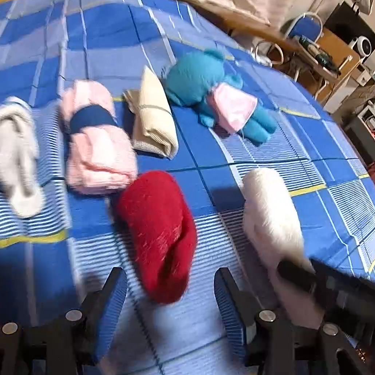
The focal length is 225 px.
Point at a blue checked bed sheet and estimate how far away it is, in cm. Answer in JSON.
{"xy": [266, 155], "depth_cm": 26.1}
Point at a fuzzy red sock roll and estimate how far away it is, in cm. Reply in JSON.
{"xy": [160, 228], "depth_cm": 14.3}
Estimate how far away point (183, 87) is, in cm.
23.1
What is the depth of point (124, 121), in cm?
22.0
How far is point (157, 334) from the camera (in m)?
0.141
